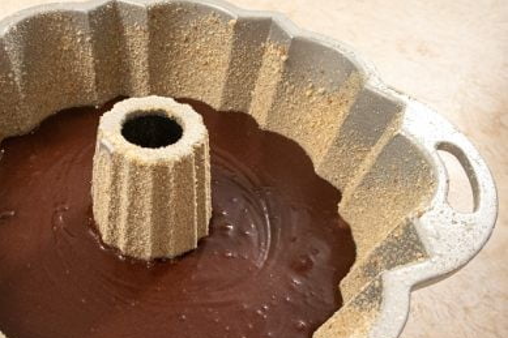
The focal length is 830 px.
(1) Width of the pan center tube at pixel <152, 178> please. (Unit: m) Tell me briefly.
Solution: About 0.057 metres across.
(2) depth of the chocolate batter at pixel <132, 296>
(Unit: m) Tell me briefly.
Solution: About 0.399 metres.
